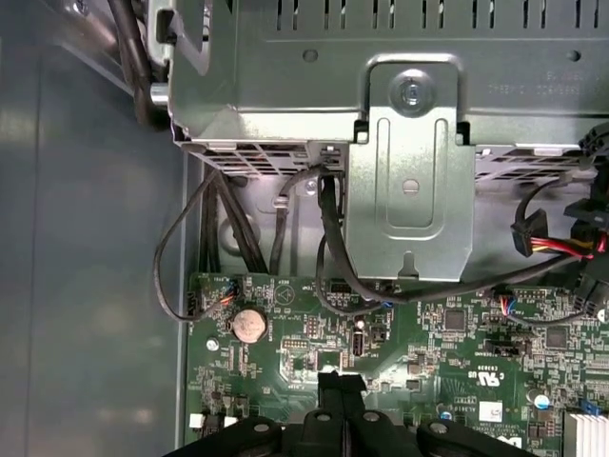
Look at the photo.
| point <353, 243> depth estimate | 0.146 m |
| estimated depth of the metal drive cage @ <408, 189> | 0.145 m |
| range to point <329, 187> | 0.167 m |
